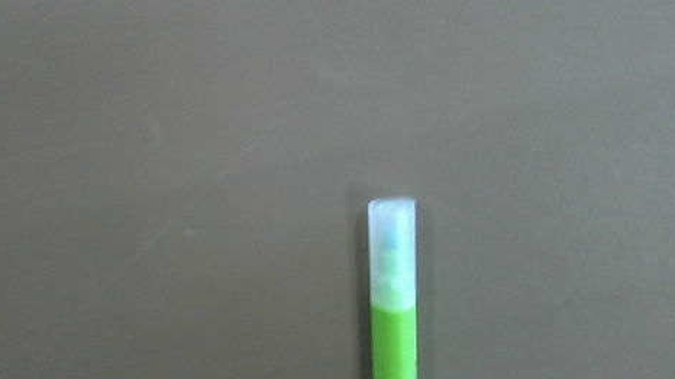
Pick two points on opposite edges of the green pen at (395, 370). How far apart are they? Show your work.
Actual size ≈ 1.7 cm
Edge pixels: (372, 370), (418, 370)
Apparent size = 418 - 372 = 46 px
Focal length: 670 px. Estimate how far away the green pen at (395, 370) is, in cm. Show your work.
Depth = focal length * actual size / apparent size = 670 * 1.7 / 46 = 24.8 cm
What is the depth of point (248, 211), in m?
0.230
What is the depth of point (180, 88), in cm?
21.8
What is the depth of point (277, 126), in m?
0.223
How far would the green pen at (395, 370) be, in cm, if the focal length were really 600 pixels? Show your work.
Depth = focal length * actual size / apparent size = 600 * 1.7 / 46 = 22.2 cm
